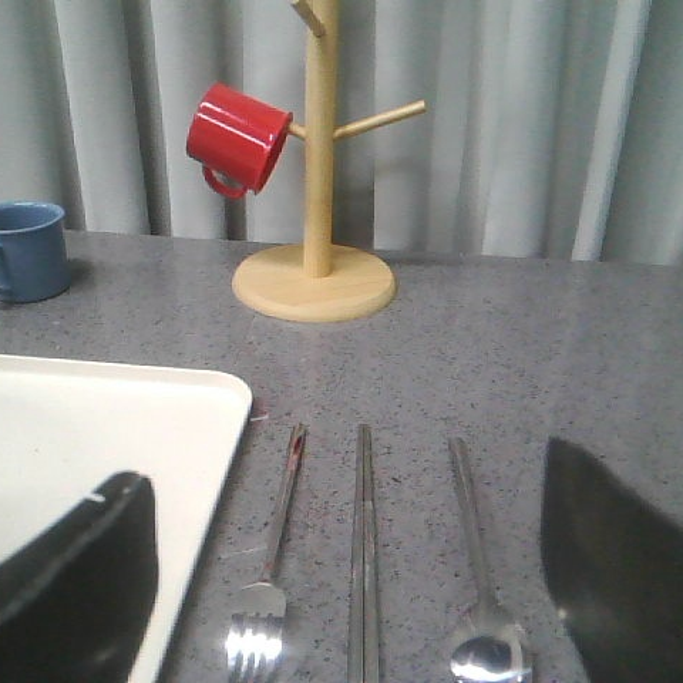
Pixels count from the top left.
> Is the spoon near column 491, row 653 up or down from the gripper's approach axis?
To aim directly at the spoon near column 491, row 653, the end effector must shift, in its own frame, down.
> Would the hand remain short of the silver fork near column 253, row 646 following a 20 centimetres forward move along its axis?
No.
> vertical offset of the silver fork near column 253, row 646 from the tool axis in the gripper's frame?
It's 17.0 centimetres down.
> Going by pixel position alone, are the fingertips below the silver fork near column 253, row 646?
No.
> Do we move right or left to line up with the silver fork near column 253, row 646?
Left.
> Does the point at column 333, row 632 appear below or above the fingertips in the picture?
The point at column 333, row 632 appears below the fingertips in the picture.
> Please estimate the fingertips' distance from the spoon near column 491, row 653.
The fingertips are 23.7 centimetres from the spoon near column 491, row 653.
